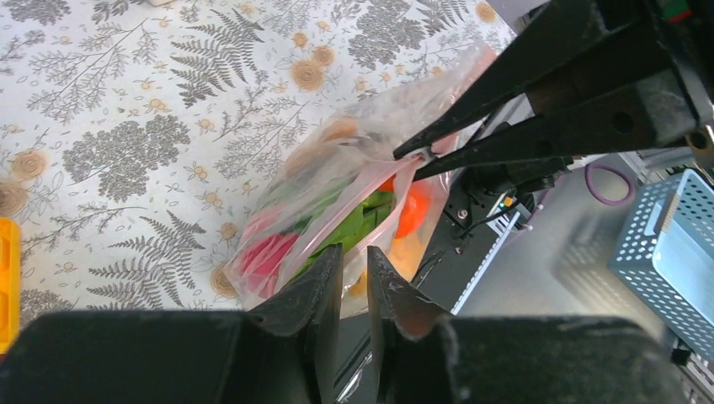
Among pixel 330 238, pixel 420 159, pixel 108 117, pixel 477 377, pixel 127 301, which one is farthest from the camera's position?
pixel 108 117

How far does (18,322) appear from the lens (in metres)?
0.335

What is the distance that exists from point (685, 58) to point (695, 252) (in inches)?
31.72

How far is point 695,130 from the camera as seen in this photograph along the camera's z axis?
0.351ft

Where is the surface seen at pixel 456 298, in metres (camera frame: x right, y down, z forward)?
(0.138, 0.130, 0.508)

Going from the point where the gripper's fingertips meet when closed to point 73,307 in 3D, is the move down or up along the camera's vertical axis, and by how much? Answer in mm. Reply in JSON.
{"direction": "down", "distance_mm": 86}

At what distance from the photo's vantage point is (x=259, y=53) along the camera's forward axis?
0.488m

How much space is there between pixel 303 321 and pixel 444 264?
1.523ft

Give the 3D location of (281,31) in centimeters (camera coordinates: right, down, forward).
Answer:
(-10.8, -24.4, 50.4)

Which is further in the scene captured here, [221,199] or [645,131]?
[221,199]

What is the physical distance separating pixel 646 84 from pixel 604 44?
0.019 m

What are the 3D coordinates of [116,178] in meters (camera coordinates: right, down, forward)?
(-0.272, -0.030, 0.402)

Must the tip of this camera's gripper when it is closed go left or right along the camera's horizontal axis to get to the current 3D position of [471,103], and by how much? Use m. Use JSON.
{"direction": "right", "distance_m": 0.052}

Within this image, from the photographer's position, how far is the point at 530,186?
45.3 centimetres

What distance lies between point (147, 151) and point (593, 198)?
699 millimetres

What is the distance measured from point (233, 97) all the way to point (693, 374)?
0.858m

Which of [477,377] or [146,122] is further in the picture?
[146,122]

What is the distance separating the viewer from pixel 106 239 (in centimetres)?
38.8

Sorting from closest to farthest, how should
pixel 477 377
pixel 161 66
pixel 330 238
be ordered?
1. pixel 477 377
2. pixel 330 238
3. pixel 161 66

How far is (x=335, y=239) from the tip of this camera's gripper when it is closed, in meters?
0.011

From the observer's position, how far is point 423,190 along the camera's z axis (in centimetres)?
22.8

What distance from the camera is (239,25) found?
0.486 metres

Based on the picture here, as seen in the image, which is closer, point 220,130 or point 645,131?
point 645,131

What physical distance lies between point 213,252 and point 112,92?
222 millimetres

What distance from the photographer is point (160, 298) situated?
1.293 feet

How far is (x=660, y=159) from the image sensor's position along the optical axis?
0.681 metres

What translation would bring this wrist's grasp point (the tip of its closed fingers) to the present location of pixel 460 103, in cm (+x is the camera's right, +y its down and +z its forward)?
(4.8, -6.5, 1.3)
